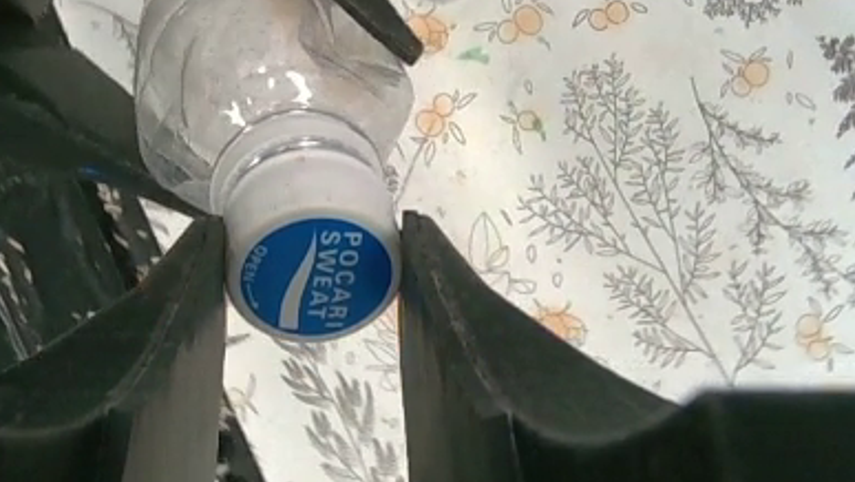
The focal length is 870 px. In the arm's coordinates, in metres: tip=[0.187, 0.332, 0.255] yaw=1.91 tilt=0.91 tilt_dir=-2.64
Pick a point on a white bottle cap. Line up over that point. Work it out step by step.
White bottle cap: pixel (308, 211)
Where the gripper would land: (317, 234)
Gap right in the picture ≈ 0.002 m
Gap up in the picture ≈ 0.005 m
Picture right, in the arm's axes = (cos(yaw), sin(yaw)) = (cos(1.91), sin(1.91)) = (-0.333, 0.943)
Picture up, in the arm's axes = (-sin(yaw), cos(yaw)) = (-0.943, -0.333)
Move = gap right × picture right + gap up × picture up = 0.002 × (-0.333, 0.943) + 0.005 × (-0.943, -0.333) = (-0.005, 0.000) m
Goal = tip + move = (0.187, 0.332) + (-0.005, 0.000) = (0.182, 0.332) m
Length of the move = √((-0.005)² + 0.000²) = 0.005 m
Lined up already (within 0.02 m)? 0.005 < 0.02, so yes
